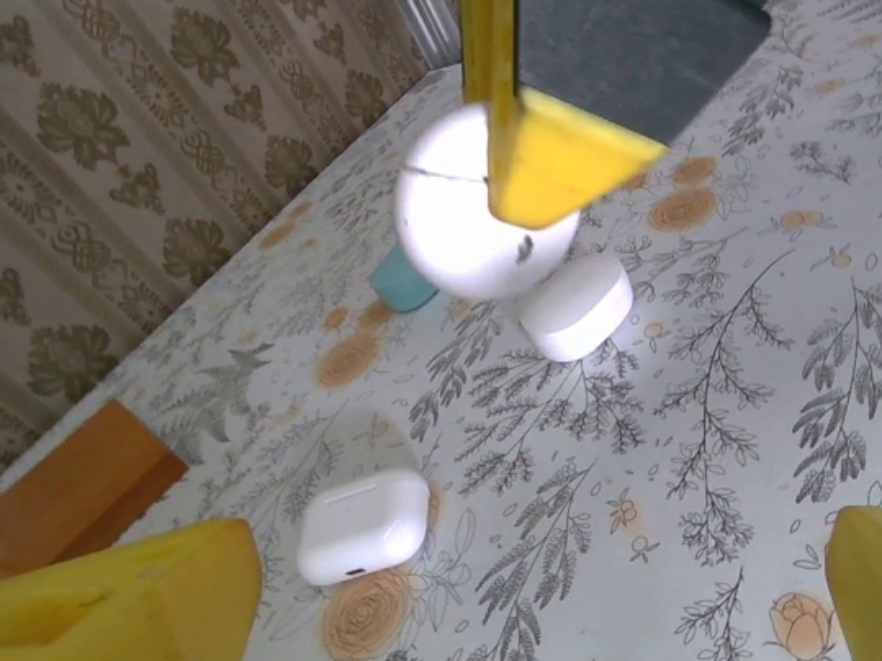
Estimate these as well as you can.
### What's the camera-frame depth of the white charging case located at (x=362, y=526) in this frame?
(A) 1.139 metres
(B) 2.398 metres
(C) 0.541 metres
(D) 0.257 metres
D

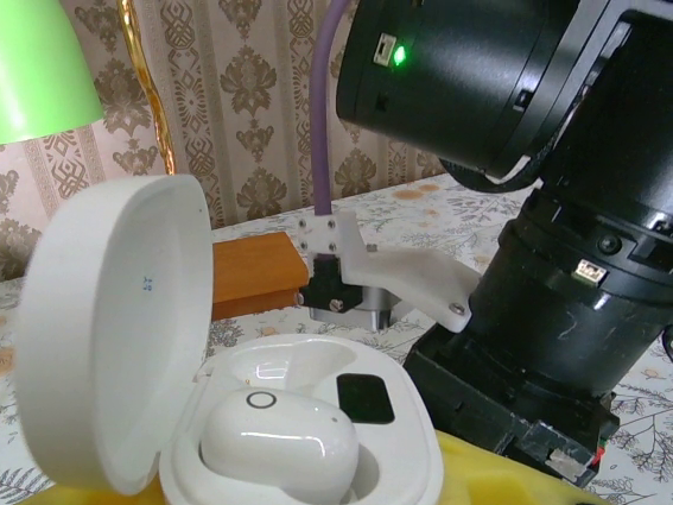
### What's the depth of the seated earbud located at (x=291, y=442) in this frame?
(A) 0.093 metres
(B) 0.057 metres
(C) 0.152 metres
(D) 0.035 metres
B

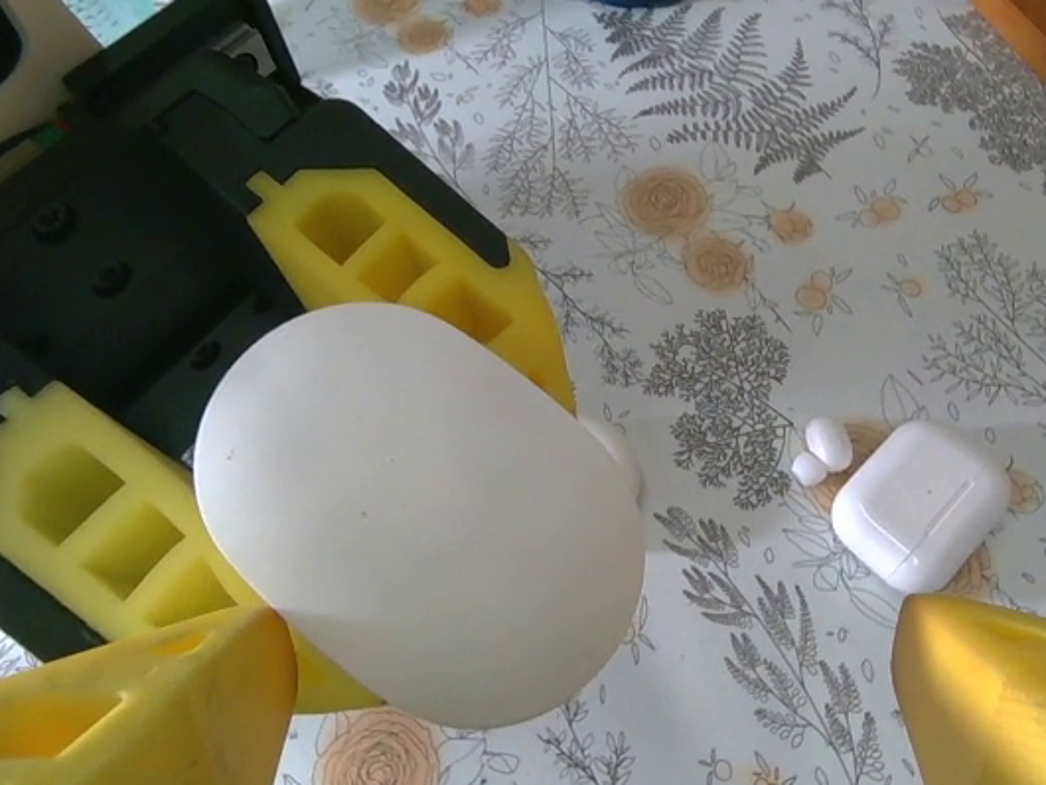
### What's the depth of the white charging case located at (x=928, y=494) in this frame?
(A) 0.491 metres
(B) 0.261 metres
B

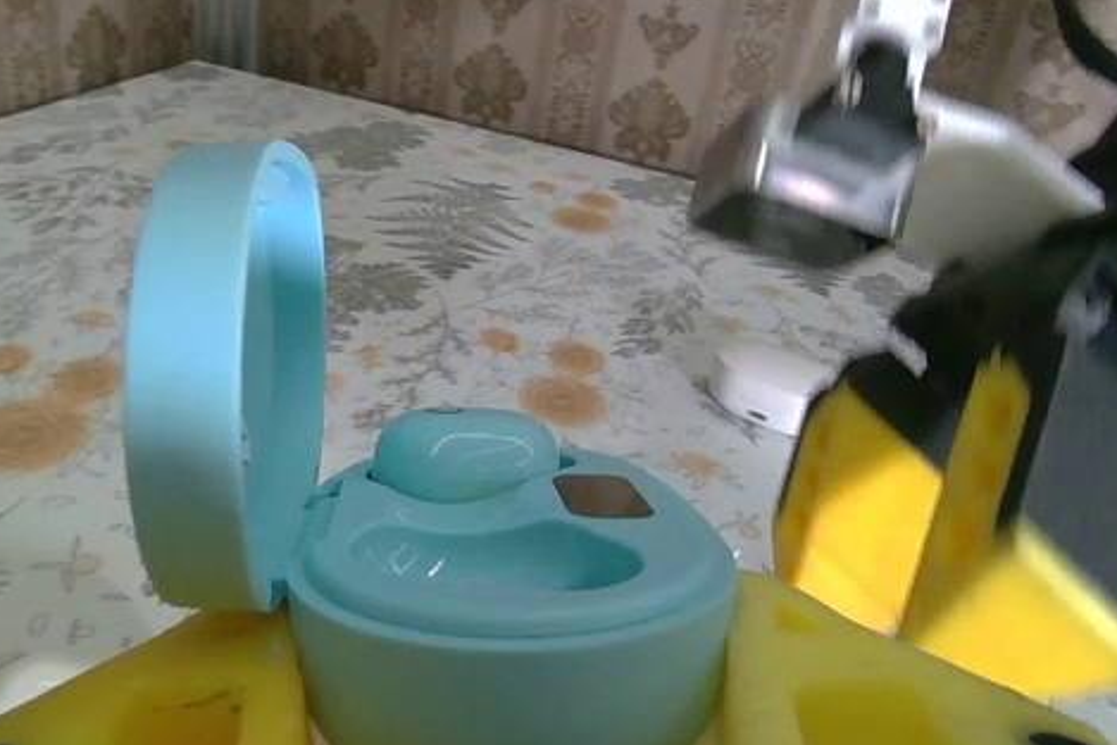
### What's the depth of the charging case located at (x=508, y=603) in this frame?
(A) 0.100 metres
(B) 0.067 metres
B

